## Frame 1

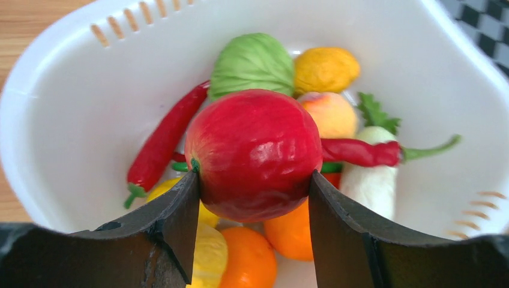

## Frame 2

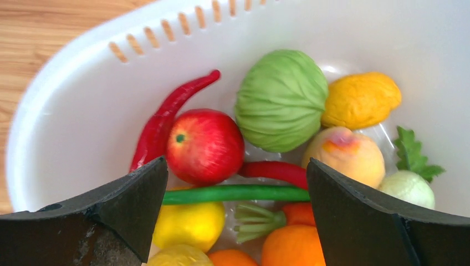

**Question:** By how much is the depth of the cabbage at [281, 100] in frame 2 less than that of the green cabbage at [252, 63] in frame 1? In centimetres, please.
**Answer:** 3.8

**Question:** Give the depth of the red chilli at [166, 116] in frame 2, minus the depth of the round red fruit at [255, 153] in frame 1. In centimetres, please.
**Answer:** 8.4

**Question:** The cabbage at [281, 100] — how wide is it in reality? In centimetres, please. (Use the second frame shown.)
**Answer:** 8.0

